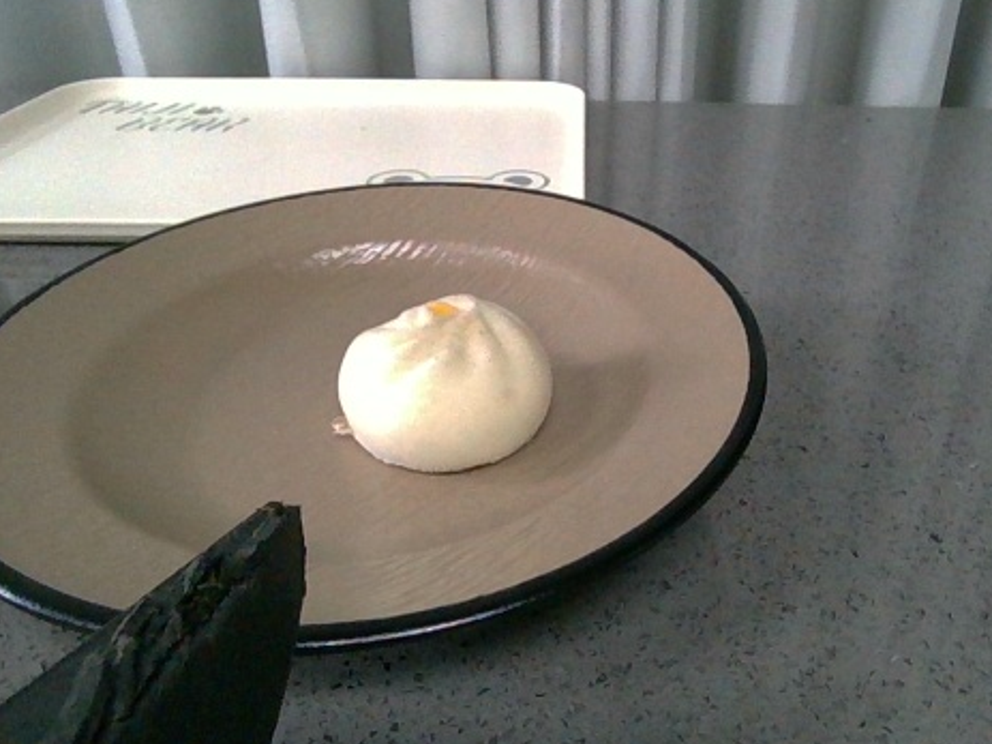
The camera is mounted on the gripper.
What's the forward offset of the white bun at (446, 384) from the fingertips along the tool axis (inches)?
4.5 in

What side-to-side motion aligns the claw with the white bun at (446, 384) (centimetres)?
Left: 3.9 cm

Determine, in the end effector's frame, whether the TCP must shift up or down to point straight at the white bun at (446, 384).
Down

